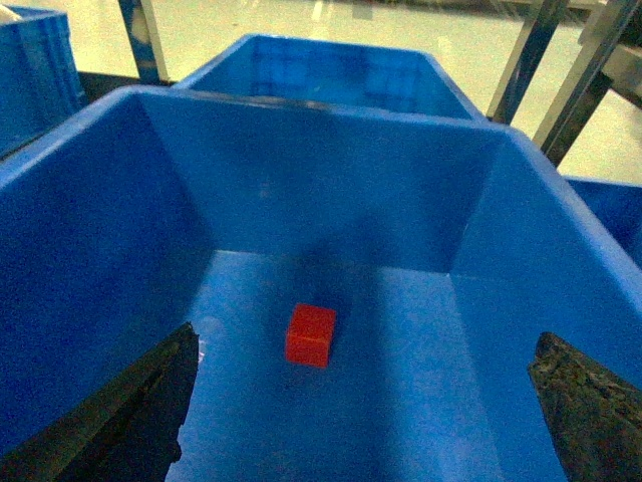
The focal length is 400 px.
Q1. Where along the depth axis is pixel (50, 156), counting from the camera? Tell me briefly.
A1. The camera is 251 mm from pixel (50, 156).

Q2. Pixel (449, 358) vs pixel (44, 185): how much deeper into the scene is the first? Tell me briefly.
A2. 118 mm.

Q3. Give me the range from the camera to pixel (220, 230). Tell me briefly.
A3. Its depth is about 432 mm.

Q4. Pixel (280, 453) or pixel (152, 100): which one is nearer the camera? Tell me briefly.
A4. pixel (280, 453)

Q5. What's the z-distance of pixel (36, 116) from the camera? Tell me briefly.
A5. Close to 647 mm.

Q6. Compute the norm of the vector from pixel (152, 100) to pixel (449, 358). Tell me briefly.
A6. Looks like 350 mm.

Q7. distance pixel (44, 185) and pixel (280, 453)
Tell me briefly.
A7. Estimated: 237 mm.

